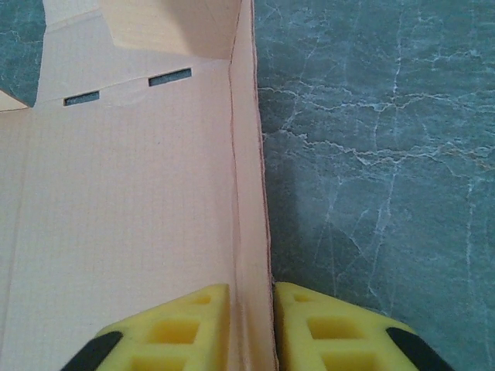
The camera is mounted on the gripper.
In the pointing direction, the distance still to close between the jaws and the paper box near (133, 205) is 0.03 meters.
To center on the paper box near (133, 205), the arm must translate left.
